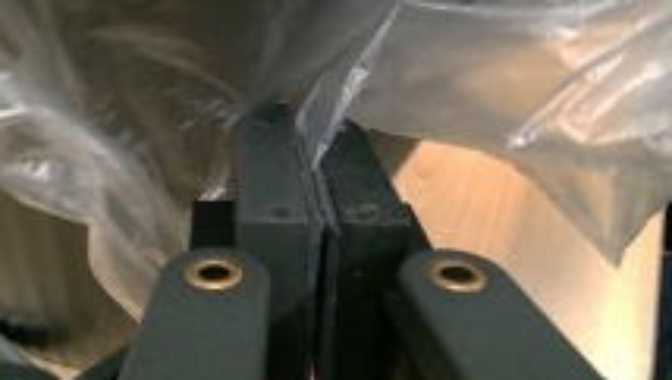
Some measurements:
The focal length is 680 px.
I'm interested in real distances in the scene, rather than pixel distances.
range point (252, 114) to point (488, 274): 5.2 cm
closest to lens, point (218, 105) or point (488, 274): point (488, 274)
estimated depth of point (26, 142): 11.2 cm
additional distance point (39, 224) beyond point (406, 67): 6.9 cm
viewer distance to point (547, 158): 12.9 cm
